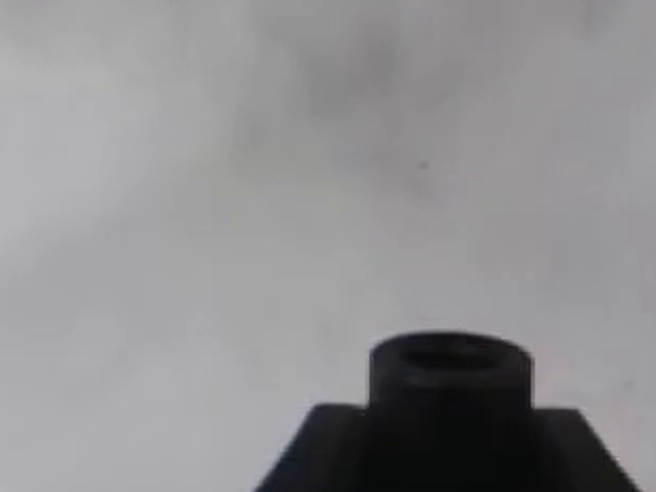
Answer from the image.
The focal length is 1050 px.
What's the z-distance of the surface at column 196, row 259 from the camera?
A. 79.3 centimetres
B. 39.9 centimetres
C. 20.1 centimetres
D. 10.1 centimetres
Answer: C. 20.1 centimetres
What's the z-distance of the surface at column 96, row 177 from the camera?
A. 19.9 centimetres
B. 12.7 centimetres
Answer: A. 19.9 centimetres
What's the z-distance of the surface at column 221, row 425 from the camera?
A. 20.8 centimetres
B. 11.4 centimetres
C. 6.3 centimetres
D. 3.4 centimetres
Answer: A. 20.8 centimetres
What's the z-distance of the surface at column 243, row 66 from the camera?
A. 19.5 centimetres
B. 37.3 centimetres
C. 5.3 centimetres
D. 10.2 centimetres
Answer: A. 19.5 centimetres
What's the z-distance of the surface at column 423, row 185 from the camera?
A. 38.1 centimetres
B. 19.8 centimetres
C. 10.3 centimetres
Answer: B. 19.8 centimetres
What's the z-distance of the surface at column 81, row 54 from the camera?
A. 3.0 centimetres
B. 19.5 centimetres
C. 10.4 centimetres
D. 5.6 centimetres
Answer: B. 19.5 centimetres
